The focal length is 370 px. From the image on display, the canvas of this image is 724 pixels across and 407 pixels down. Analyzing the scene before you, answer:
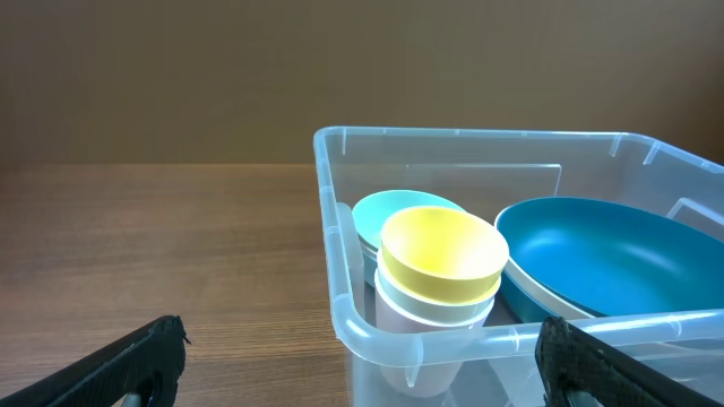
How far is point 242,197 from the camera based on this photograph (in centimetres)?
50.4

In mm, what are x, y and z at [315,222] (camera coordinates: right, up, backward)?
(-60, -22, -462)

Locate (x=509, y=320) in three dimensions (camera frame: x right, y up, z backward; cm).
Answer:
(13.0, -10.3, -32.5)

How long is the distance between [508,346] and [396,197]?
0.252 metres

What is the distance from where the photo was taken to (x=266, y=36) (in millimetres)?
511

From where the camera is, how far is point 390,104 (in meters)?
0.589

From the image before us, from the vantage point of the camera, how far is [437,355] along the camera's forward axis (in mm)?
148

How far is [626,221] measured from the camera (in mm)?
378

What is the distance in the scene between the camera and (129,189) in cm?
50.2

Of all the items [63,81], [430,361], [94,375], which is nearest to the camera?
[94,375]

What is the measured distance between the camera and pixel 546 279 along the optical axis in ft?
1.153

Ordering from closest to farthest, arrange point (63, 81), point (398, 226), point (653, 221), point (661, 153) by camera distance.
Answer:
point (398, 226) → point (653, 221) → point (661, 153) → point (63, 81)

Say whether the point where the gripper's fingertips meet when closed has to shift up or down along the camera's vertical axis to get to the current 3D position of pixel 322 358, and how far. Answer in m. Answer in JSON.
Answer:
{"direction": "down", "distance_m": 0.089}

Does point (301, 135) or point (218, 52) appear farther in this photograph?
point (301, 135)

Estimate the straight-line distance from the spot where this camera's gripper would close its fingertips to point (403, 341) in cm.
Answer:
6.3

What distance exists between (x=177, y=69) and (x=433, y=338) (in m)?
0.528

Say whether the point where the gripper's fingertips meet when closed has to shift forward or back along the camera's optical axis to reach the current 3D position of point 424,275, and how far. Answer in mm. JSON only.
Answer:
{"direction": "forward", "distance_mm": 96}

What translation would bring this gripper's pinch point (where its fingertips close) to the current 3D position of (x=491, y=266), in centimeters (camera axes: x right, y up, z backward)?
(7.2, 0.0, -10.7)

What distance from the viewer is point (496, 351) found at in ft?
0.493

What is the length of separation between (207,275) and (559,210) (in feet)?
1.238

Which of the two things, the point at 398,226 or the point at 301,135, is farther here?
the point at 301,135

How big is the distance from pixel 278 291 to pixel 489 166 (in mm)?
262

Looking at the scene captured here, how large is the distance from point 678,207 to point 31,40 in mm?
784

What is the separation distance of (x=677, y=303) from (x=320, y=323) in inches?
12.11

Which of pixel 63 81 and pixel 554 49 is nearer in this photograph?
pixel 63 81

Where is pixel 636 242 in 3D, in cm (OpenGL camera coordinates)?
(27.4, -3.8, -36.5)

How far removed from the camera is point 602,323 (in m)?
0.158
